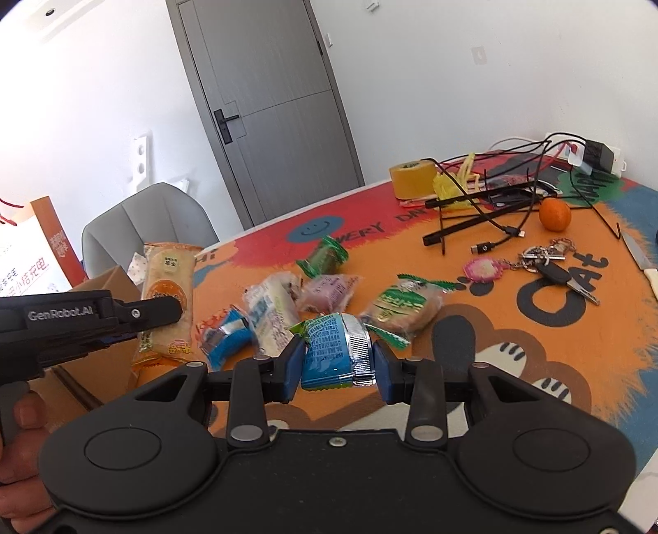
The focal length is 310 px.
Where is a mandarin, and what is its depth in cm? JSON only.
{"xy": [555, 213], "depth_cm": 28.4}
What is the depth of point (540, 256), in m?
0.26
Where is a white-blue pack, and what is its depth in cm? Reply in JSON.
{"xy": [274, 312], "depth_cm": 25.7}
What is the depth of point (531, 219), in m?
0.33
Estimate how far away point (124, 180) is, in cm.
158.1
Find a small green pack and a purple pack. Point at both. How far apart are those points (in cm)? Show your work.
Small green pack: pixel (325, 256), depth ≈ 33.8 cm
Purple pack: pixel (329, 289), depth ≈ 28.4 cm
Gap in the image plane ≈ 3.3 cm
Depth gap = 33.8 − 28.4 = 5.4 cm
Total distance = √(gap in the image plane² + depth gap²) = √(3.3² + 5.4²) = 6.3 cm
